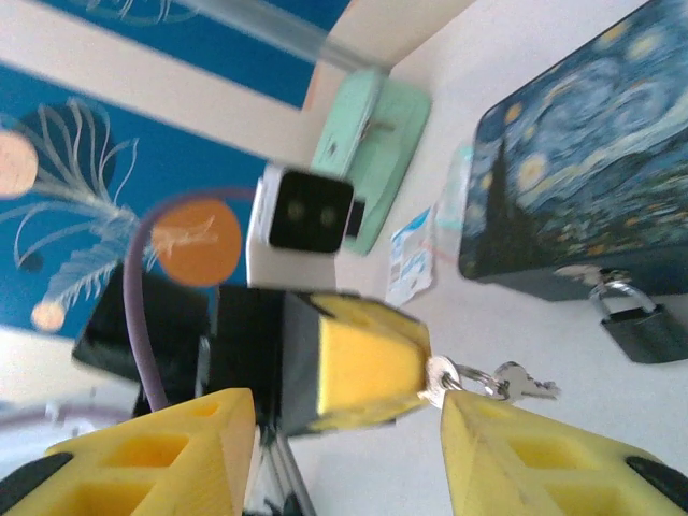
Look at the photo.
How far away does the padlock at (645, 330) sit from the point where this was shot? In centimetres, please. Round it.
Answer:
about 20 centimetres
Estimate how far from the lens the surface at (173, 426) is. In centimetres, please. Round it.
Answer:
about 7 centimetres
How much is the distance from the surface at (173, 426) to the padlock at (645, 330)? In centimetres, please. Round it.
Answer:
about 22 centimetres
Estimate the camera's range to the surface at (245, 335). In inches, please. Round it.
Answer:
about 7 inches
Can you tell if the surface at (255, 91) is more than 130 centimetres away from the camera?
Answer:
no
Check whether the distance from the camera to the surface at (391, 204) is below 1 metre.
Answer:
yes
